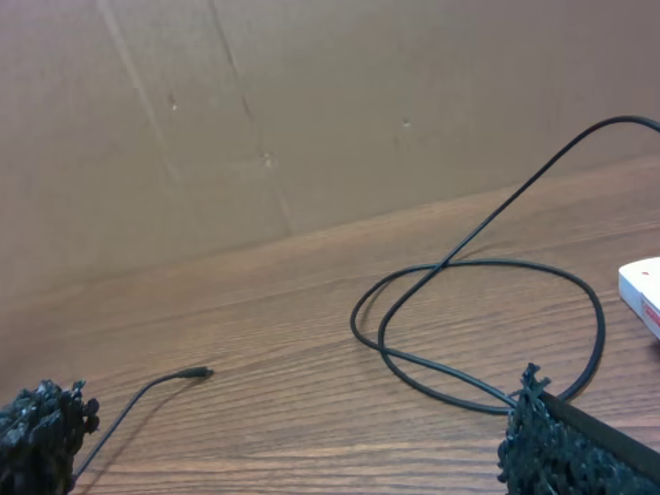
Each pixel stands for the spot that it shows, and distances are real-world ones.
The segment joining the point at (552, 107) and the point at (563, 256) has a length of 220 mm.
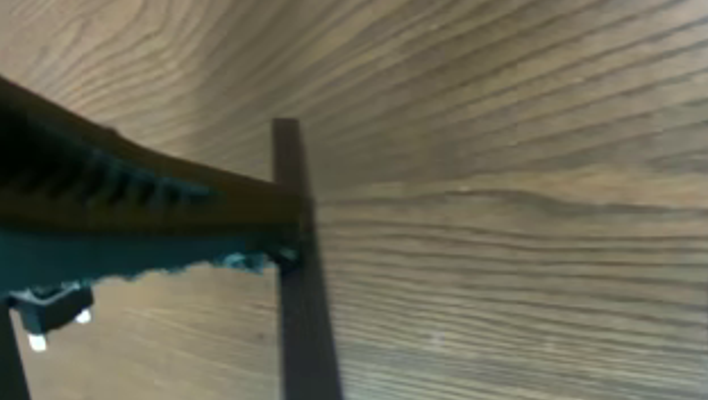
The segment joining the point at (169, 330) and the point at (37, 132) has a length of 371 mm.
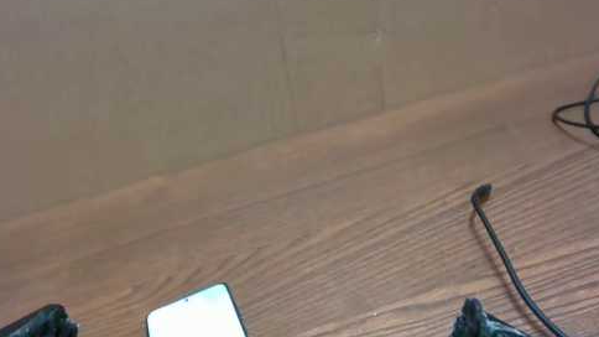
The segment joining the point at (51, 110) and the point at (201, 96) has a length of 205 mm.
